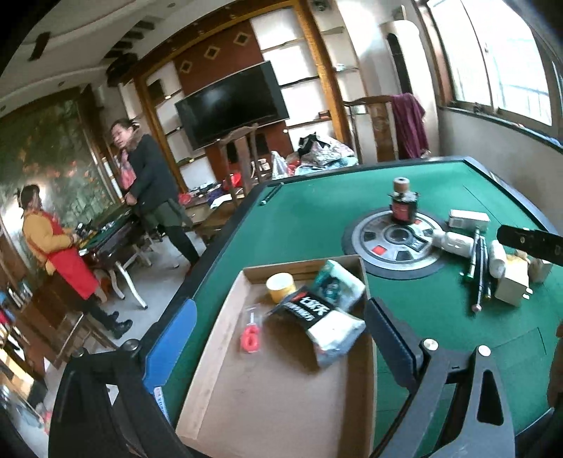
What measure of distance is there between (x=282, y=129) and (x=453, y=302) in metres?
2.33

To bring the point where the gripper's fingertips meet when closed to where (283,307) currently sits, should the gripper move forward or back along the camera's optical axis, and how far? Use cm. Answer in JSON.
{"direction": "forward", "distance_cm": 15.0}

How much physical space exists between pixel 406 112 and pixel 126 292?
2917 mm

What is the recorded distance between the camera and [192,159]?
2.57 meters

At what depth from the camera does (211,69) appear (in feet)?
6.00

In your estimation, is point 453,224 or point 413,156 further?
point 413,156

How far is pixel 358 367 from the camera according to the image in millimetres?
206

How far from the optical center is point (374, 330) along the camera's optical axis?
89mm

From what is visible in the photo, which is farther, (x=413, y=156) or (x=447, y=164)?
(x=413, y=156)

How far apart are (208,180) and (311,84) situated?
5.851ft

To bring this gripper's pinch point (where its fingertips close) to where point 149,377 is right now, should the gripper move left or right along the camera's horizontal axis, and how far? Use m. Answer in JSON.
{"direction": "left", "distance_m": 0.047}

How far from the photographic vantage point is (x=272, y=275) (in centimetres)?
33.9

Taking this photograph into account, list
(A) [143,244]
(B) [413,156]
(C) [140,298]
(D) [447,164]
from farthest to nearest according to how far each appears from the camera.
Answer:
(A) [143,244] → (C) [140,298] → (B) [413,156] → (D) [447,164]

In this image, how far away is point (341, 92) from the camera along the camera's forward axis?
5.811 feet

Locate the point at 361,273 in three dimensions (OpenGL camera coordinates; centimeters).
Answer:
(11.7, -5.3, -29.8)

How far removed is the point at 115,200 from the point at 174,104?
64.92 inches

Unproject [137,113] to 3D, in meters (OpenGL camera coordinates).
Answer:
(-1.994, 1.717, -2.145)

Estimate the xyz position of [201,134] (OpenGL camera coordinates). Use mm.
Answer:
(-935, 1200, -2221)

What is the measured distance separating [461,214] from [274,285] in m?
0.39

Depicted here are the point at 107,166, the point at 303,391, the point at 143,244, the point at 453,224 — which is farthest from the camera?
the point at 107,166

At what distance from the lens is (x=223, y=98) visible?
1.92m

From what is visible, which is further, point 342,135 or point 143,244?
point 342,135

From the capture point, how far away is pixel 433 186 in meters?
0.49

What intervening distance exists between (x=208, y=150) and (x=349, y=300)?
104.96 inches

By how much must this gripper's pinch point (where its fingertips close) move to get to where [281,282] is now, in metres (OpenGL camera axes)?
(0.002, -0.033, -0.194)

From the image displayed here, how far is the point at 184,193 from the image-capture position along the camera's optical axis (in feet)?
8.70

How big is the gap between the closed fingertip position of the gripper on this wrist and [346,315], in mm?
139
